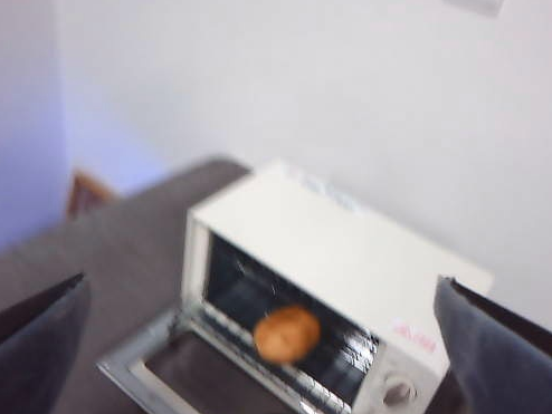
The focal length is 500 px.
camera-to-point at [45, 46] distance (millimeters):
1380
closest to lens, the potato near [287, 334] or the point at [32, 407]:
point at [32, 407]
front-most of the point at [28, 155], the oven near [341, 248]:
oven near [341, 248]
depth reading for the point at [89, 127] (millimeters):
1450
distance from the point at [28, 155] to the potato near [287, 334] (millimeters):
1223
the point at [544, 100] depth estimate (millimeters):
721
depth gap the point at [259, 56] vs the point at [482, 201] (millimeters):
153
